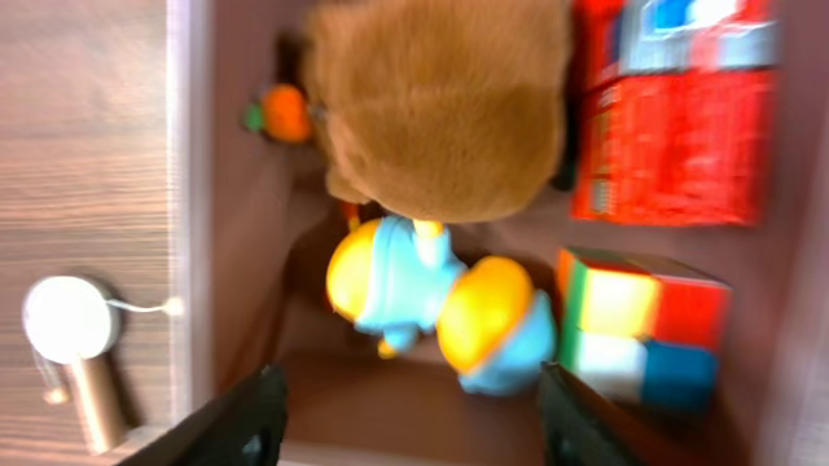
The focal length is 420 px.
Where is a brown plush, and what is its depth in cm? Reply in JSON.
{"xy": [433, 73], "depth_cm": 12.4}
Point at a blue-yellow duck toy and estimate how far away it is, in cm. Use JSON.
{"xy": [407, 291], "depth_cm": 17.3}
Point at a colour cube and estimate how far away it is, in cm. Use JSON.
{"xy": [645, 304], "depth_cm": 15.4}
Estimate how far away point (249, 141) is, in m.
0.16
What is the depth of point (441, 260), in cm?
17.5
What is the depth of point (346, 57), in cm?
13.6
